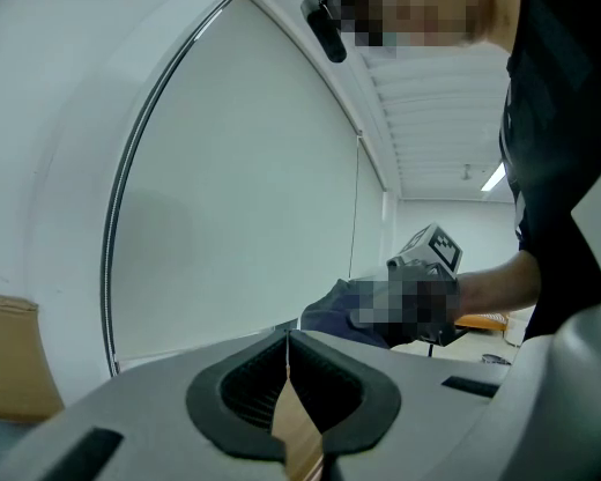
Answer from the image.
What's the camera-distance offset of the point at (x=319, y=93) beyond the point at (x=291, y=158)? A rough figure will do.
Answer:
The distance from the camera to the point at (x=319, y=93) minus the distance to the point at (x=291, y=158) comes out to 10 inches.
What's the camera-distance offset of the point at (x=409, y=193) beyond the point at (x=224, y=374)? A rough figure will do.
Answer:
The distance from the camera to the point at (x=409, y=193) minus the distance to the point at (x=224, y=374) comes out to 138 inches.
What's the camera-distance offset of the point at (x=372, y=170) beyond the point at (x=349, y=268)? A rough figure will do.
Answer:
The distance from the camera to the point at (x=372, y=170) minus the distance to the point at (x=349, y=268) comes out to 32 inches.
